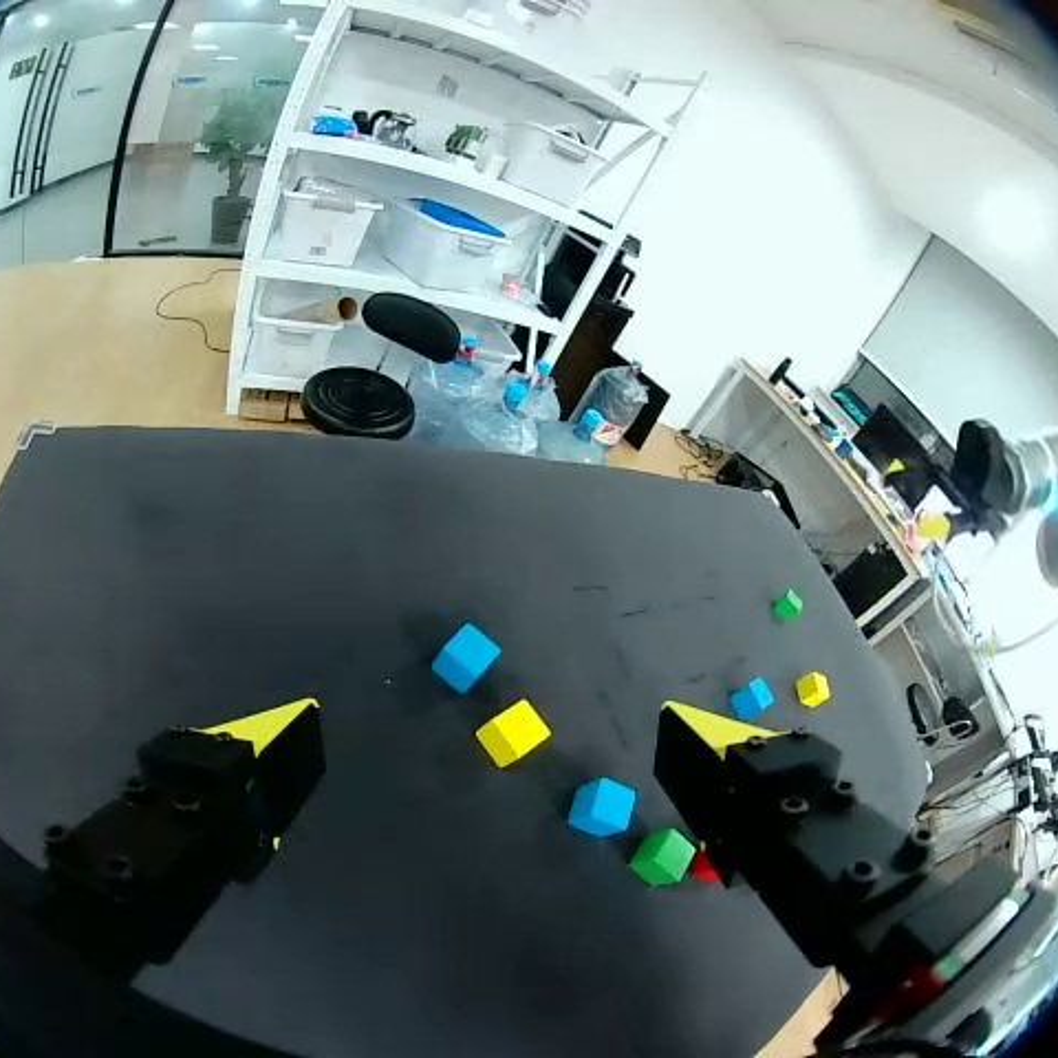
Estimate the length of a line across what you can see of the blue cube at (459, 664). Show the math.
True span ~ 4.1 cm
Endpoints: (445, 681), (486, 635)
Apparent span = sqrt((486 - 445)**2 + (681 - 635)**2) = 62 px
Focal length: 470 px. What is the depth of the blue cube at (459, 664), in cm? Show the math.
Depth = focal length * true span / apparent span = 470 * 4.1 / 62 = 31.1 cm
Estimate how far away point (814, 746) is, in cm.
6.2
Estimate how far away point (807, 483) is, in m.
2.633
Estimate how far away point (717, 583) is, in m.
0.533
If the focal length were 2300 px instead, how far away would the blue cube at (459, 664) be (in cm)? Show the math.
Depth = focal length * true span / apparent span = 2300 * 4.1 / 62 = 152.1 cm
